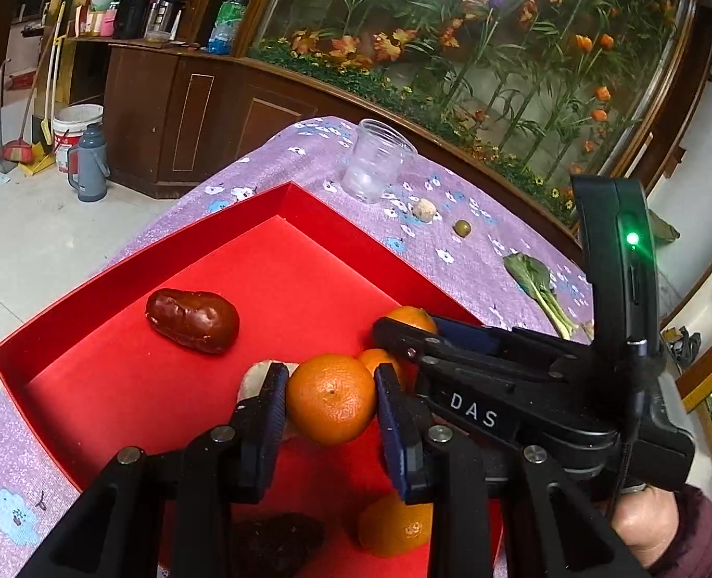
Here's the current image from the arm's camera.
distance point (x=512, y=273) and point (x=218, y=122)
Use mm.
Around 1340 millimetres
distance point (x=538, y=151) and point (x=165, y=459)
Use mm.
Around 1637 millimetres
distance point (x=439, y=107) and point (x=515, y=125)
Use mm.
Around 365 millimetres
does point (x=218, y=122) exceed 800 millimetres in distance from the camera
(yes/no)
Yes
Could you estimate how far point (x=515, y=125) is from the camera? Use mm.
Around 1175 millimetres
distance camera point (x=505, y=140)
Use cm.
Around 122.6 centimetres
